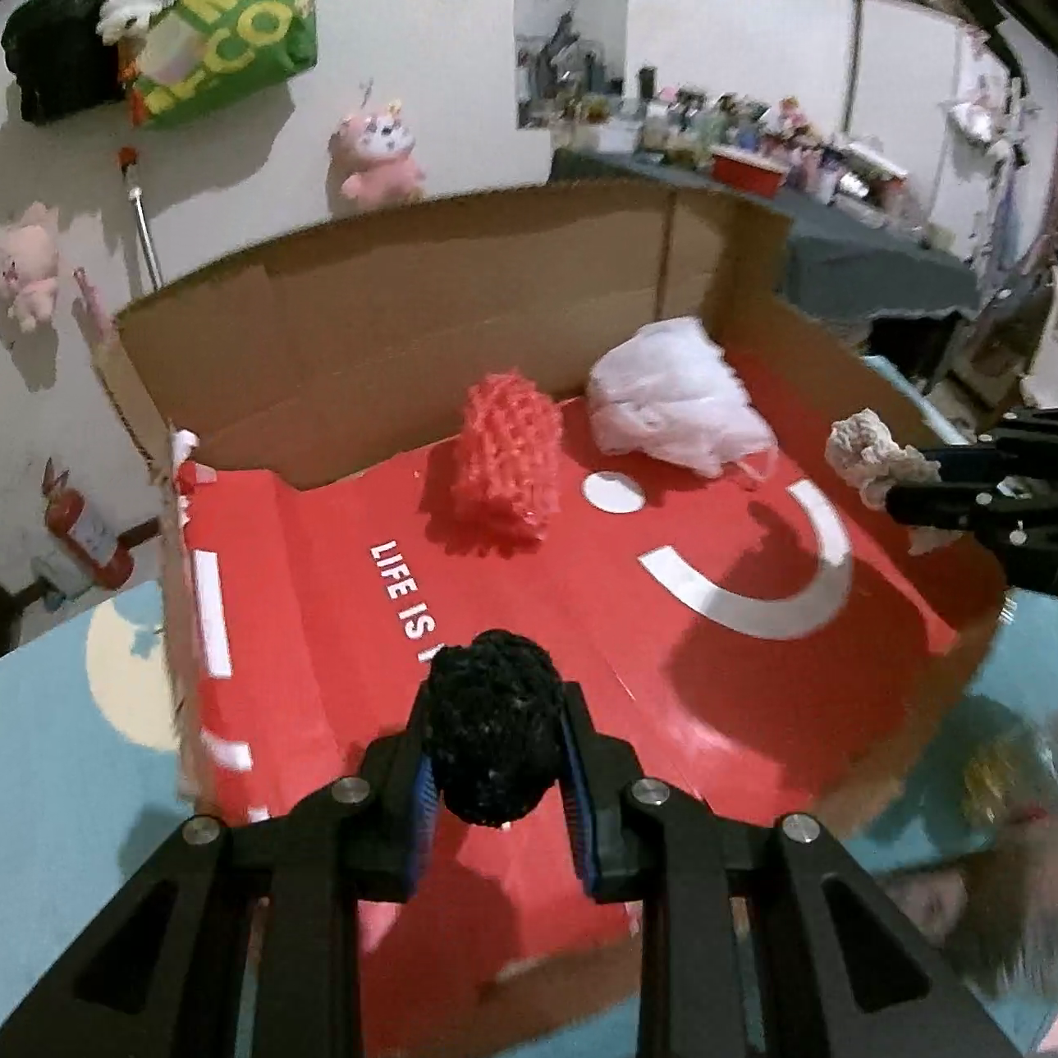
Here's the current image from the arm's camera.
**Planning a pinch grasp: is the black pom-pom at (494, 725) narrower than the 0.054 m finger gap?**
Yep.

